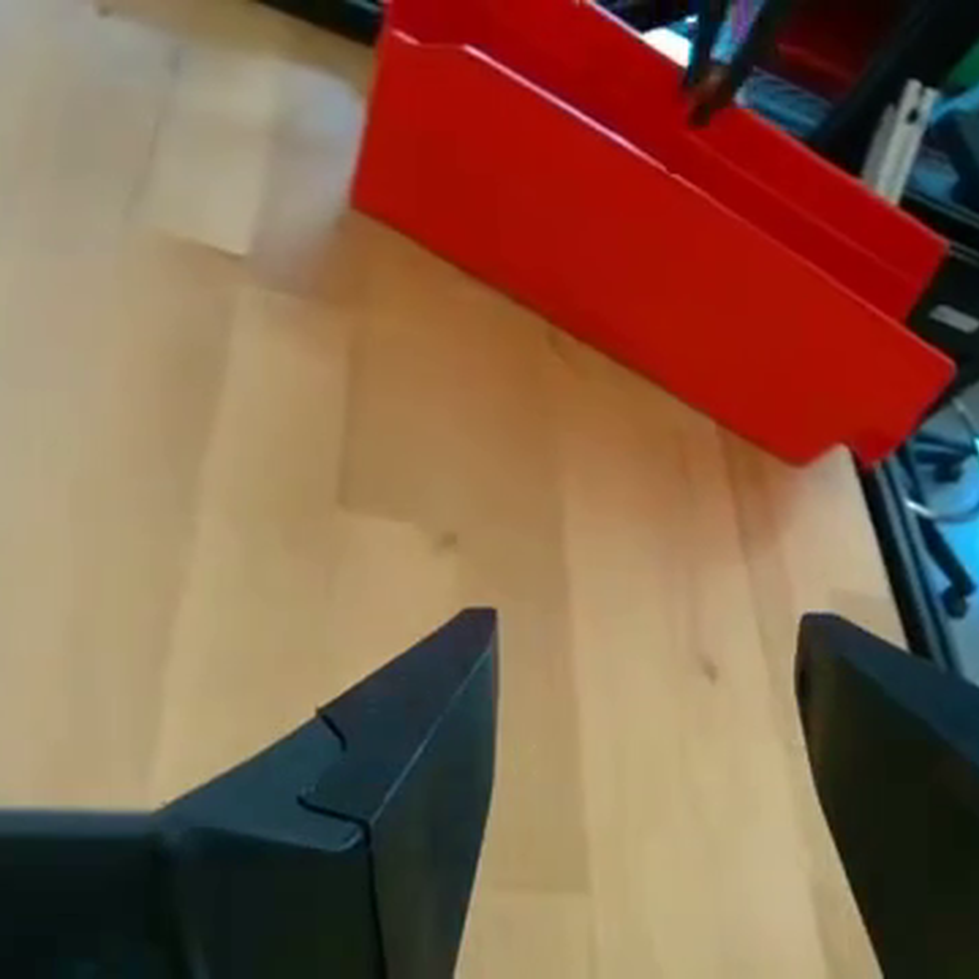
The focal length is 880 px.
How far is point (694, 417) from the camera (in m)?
0.441
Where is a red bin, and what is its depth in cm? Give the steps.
Position in the image: (702, 248)
Edge pixels: (379, 49), (944, 385)
Size in the image = √((944 - 379)² + (385 - 49)²) = 657 px
Real size ≈ 27.9 cm
Depth = focal length × real size / size in the image = 880 × 27.9 / 657 = 37.4 cm
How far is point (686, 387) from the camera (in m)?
0.434
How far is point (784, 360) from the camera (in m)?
0.406
